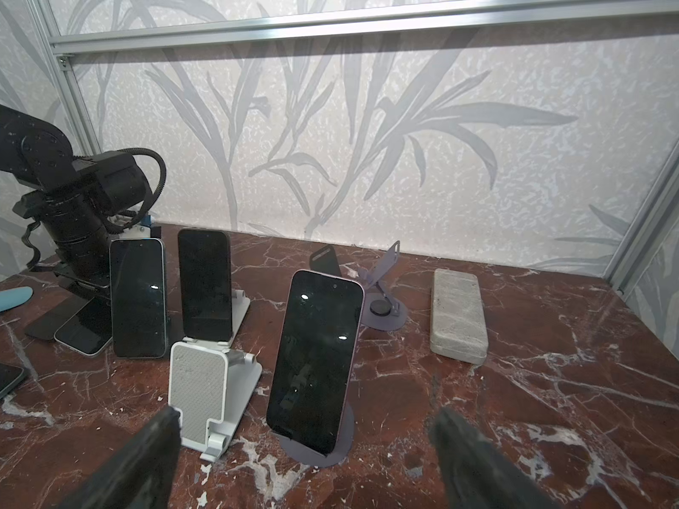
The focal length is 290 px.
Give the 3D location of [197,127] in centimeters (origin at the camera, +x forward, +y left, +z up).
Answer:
(63.4, 33.5, 27.7)

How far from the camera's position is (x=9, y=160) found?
0.246 meters

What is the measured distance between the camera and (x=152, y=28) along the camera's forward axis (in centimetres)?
52.3

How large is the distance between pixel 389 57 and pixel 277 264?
1.340ft

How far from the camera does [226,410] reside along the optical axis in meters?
0.306

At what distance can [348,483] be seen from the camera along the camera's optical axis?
0.272 metres

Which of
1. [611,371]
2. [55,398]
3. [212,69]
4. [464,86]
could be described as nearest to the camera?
[55,398]

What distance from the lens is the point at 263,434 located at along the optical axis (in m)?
0.300

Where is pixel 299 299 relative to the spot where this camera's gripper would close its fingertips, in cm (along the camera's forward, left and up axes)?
(17.3, 2.8, 1.2)

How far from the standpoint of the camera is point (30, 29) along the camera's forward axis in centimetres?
54.7

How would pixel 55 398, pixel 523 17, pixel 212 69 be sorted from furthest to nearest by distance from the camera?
pixel 212 69, pixel 523 17, pixel 55 398

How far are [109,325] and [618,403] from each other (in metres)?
0.677

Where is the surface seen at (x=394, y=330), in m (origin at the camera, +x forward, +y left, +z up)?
(0.442, -0.078, -0.107)

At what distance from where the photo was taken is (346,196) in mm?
649

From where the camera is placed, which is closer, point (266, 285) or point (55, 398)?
point (55, 398)

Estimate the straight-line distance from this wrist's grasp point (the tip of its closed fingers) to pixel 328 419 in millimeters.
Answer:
179

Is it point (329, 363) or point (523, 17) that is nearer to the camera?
point (329, 363)

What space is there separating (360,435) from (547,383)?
24.5cm

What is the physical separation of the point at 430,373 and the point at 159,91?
75.6 cm

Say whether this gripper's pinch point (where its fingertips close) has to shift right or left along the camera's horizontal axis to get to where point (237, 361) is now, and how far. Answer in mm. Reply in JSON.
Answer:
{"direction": "left", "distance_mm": 116}

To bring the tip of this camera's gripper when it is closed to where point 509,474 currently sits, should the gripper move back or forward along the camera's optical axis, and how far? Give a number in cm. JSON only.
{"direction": "back", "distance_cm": 2.4}

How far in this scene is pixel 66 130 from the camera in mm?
637

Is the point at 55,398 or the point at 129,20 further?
the point at 129,20

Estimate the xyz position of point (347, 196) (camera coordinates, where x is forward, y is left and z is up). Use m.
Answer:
(0.648, -0.013, 0.121)

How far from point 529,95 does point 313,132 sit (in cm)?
37.5

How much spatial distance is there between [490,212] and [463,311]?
0.265 metres

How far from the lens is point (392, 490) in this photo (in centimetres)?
27.1
